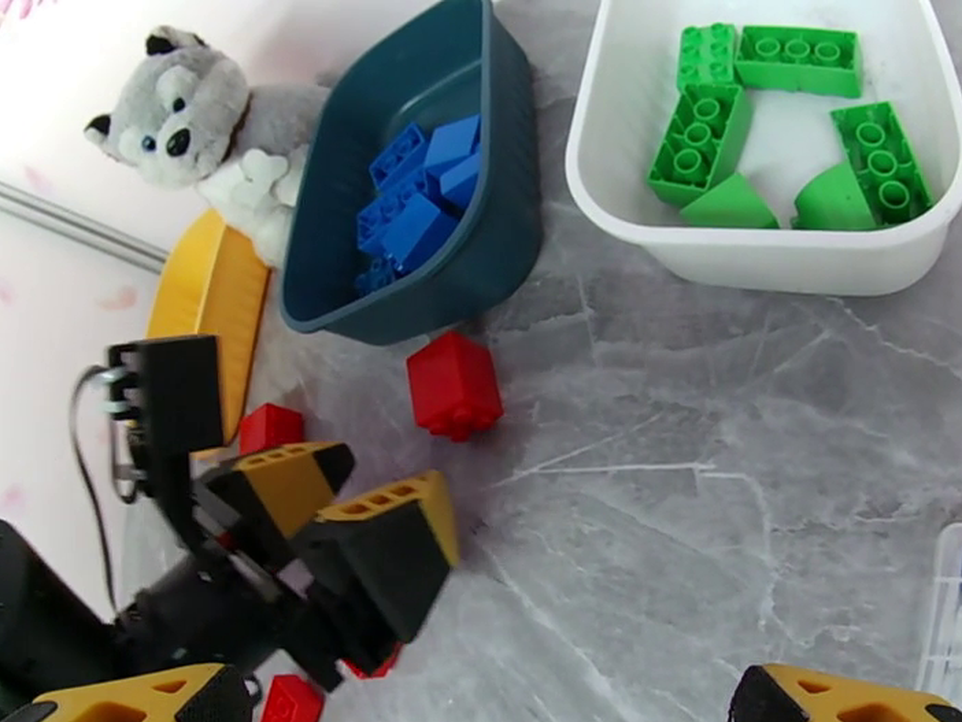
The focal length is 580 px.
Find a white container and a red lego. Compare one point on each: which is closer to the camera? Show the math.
White container: at (629, 82), depth ≈ 23.4 cm
Red lego: at (454, 385), depth ≈ 26.9 cm
Comparison: 23.4 < 26.9
Answer: white container
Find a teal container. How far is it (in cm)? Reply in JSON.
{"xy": [454, 65], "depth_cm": 37.4}
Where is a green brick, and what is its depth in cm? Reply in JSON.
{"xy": [820, 62], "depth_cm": 19.1}
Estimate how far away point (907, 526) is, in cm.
16.1
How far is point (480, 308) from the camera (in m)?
0.30
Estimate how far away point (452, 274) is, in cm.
26.4
